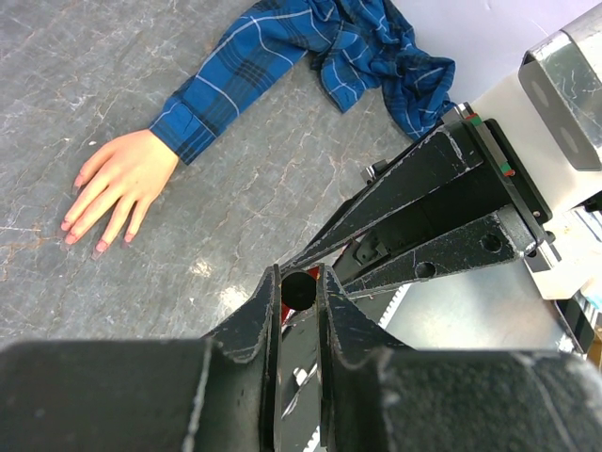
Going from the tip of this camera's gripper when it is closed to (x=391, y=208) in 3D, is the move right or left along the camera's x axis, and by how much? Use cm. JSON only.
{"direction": "right", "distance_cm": 4.1}

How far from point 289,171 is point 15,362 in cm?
55.3

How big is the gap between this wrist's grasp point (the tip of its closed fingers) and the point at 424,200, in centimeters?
7.3

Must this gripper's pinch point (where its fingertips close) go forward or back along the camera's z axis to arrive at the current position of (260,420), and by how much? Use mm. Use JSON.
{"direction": "back", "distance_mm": 85}

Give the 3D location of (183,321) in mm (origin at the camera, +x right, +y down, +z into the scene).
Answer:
(-155, 119, 464)

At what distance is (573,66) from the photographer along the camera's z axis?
103 mm

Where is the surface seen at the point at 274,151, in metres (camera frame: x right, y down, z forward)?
(-0.050, -0.118, 0.574)

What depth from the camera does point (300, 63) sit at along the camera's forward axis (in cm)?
63.4

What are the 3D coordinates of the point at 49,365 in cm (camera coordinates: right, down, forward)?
(-2.4, 1.3, 3.4)

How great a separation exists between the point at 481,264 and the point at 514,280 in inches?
27.70

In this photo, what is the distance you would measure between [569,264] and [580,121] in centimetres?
80.3

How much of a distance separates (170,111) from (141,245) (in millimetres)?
172

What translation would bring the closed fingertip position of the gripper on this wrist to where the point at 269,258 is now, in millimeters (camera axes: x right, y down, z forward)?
(-52, 26, 383)

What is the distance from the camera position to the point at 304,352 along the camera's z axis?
1.711 feet

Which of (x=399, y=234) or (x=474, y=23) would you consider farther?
(x=474, y=23)

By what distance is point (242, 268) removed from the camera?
0.511 m

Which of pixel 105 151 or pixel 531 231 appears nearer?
pixel 531 231

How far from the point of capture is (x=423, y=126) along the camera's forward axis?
0.677 m

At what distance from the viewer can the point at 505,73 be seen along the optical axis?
649 millimetres

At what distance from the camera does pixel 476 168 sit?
15.2cm

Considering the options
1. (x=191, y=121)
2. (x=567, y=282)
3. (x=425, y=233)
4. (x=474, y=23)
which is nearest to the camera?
(x=425, y=233)

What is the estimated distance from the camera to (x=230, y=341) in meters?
0.078

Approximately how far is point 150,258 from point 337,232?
0.351 metres

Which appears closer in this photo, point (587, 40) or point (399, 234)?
point (587, 40)

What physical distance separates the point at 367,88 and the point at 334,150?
0.156 m

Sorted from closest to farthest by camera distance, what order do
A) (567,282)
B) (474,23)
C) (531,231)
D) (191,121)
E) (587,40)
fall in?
(587,40)
(531,231)
(191,121)
(474,23)
(567,282)

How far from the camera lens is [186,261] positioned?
1.579 feet
